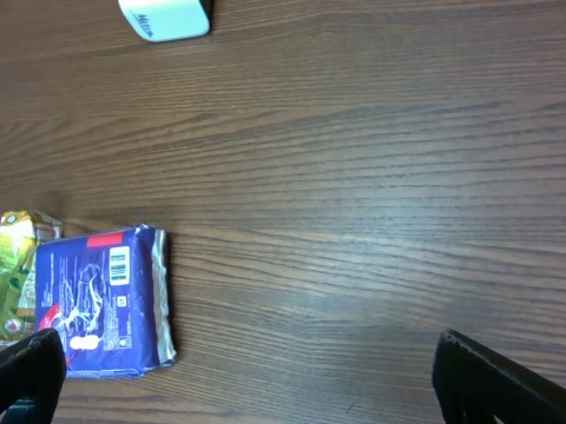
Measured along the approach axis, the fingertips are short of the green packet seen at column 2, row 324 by 22.7 centimetres.
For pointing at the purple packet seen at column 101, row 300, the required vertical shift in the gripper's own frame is down.
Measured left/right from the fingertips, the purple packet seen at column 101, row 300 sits 12.7 centimetres left.
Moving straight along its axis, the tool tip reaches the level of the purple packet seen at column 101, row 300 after 19.7 centimetres.
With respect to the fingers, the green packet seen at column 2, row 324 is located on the left.
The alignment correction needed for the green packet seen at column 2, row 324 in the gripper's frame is 24.8 centimetres left and 19.3 centimetres down.
